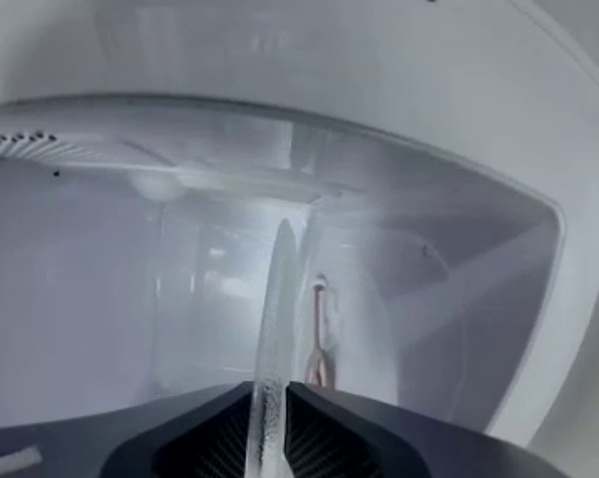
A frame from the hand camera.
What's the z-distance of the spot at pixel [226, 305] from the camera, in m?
Its depth is about 0.311 m.
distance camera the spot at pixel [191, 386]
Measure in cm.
Depth: 29.8 cm.
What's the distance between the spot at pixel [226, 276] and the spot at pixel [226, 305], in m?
I'd say 0.039 m.
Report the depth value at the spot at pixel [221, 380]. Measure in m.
Close to 0.309 m.
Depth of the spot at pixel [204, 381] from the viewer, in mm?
303 mm from the camera.
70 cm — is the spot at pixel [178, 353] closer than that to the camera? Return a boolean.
true
